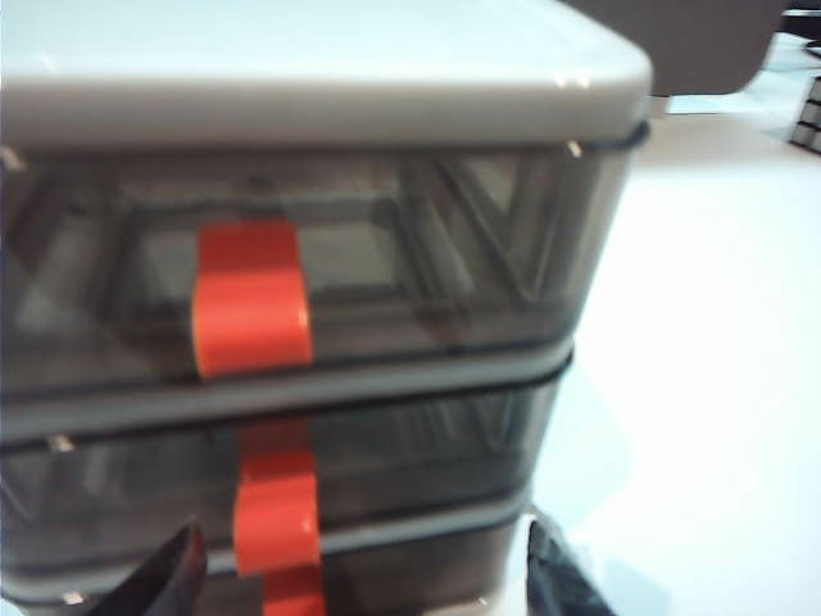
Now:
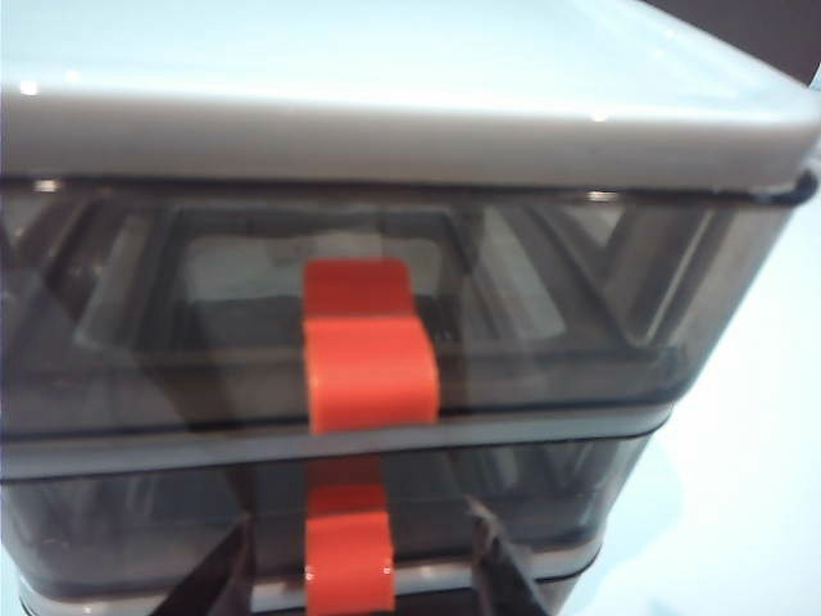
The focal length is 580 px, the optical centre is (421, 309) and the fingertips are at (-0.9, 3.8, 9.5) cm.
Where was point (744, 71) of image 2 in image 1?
[587, 36]
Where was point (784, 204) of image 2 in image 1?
[622, 151]
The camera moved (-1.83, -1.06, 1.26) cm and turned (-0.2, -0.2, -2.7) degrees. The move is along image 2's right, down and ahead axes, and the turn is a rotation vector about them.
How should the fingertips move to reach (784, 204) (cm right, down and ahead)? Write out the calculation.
In image 1: (622, 151)
Lens distortion: small
Corrected for the turn = (622, 151) rotated by (0.2, 0.2, 2.7) degrees = (632, 158)
Parallax in x = 632 − 784 = -152 px
Pixels from centre = 632 − 421 = 211 px
Depth = (focal length × move right − pixels from centre × move ahead) ÷ parallax = (580 × (-1.83) − 211 × 1.26) ÷ (-152) = (-1061.4 − 265.86) ÷ (-152) = -1327.26 ÷ (-152) = 8.7 cm
Right of the camera = (x − centre x) × depth ÷ focal length = (784 − 421) × 8.7 ÷ 580 = 5.4 cm
Down from the camera = (y − centre y) × depth ÷ focal length = (204 − 309) × 8.7 ÷ 580 = -1.6 cm
From the fingertips = (right, down, depth) − fingertips = (5.4, -1.6, 8.7) − (-0.9, 3.8, 9.5) = (6.3, -5.4, -0.8) cm
Would closing now pinch that exact spot? no
